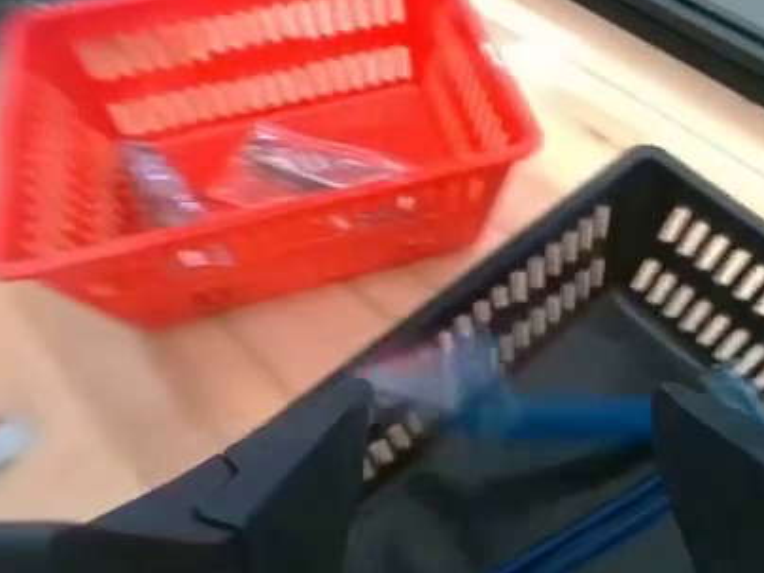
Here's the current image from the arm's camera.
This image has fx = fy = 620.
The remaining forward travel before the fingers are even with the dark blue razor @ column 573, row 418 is 0.06 metres.
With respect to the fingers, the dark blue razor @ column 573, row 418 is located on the right.
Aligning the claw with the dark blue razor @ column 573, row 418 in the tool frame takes 0.02 metres right and 0.04 metres down.
